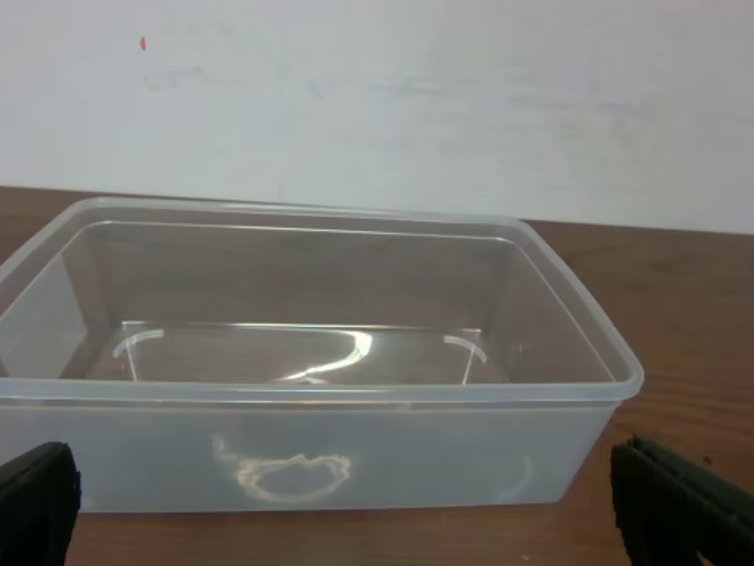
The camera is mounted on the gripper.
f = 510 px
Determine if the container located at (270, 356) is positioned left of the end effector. Yes
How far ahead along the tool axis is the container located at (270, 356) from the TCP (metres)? 0.245 metres.
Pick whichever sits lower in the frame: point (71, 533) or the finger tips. Point (71, 533).
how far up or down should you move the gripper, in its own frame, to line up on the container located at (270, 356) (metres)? 0.142 metres down.
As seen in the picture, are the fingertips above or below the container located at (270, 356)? Below.
